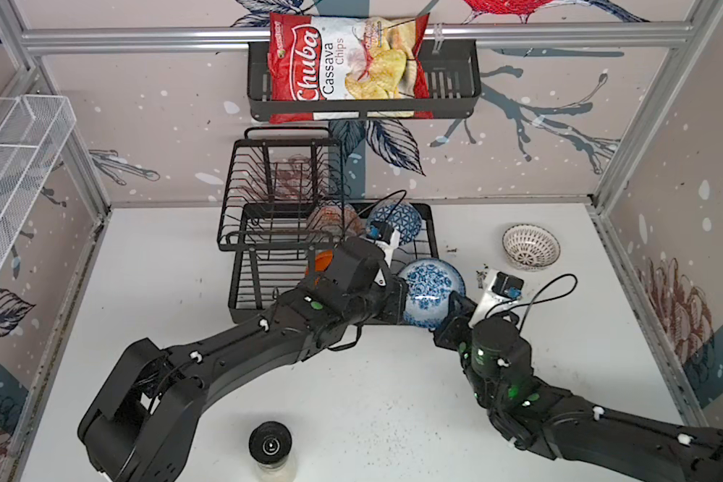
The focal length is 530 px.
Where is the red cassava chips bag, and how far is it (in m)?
(378, 81), 0.906 m
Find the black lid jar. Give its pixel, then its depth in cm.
(270, 442), 76.1 cm
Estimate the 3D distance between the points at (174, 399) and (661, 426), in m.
0.47
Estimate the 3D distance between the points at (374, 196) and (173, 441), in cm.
90.4
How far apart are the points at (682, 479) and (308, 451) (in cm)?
54.1
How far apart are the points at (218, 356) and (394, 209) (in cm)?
69.4
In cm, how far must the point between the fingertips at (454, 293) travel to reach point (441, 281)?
2.9
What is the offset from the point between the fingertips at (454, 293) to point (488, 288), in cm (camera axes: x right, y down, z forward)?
2.3, -1.7, -10.5
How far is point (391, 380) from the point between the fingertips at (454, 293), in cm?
21.0
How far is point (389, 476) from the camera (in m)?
0.84
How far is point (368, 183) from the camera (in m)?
1.27
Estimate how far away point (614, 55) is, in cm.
102.0
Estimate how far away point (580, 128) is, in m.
1.15
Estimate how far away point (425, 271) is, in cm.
87.4
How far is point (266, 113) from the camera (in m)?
0.95
